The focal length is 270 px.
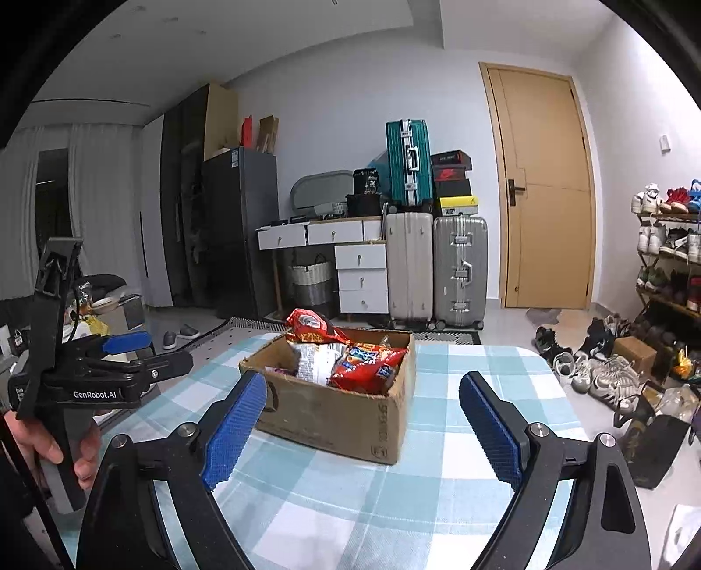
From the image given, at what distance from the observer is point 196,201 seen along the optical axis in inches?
91.48

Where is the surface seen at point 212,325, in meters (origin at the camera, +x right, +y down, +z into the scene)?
(-1.403, 0.217, 2.233)

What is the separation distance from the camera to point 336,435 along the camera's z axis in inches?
12.24

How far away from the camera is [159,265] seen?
269.1 centimetres

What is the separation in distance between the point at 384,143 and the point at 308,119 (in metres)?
0.860

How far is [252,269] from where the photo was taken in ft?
7.459

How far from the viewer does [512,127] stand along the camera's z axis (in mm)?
1805

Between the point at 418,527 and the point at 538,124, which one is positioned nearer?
the point at 418,527

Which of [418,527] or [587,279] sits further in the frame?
[587,279]

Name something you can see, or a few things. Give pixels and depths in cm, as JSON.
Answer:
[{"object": "box", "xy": [342, 421], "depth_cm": 30.0}]

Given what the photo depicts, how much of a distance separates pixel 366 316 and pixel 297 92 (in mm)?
2477

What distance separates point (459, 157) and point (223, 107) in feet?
8.498

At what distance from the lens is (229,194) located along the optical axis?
6.887ft

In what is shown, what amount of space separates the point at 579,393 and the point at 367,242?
1705 millimetres

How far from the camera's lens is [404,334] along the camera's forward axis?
427 mm

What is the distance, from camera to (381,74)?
6.349 ft

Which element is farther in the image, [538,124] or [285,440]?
[538,124]

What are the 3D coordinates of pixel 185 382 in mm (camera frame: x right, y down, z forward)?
(-394, 177, 489)
